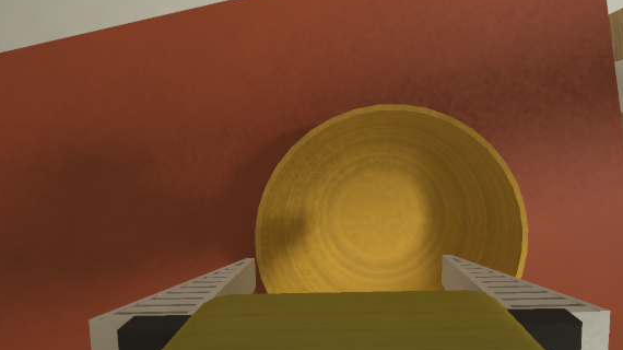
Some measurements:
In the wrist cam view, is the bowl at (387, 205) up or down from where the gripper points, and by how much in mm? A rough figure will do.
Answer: 4 up
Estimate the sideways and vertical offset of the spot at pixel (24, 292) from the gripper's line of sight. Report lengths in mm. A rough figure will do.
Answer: 246 left; 65 down
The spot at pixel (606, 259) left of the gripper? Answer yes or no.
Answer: no
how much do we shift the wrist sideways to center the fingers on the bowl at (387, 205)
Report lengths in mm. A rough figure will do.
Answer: 29 right
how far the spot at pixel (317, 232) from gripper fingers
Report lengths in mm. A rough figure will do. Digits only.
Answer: 94
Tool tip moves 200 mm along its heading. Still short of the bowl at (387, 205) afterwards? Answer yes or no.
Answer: no
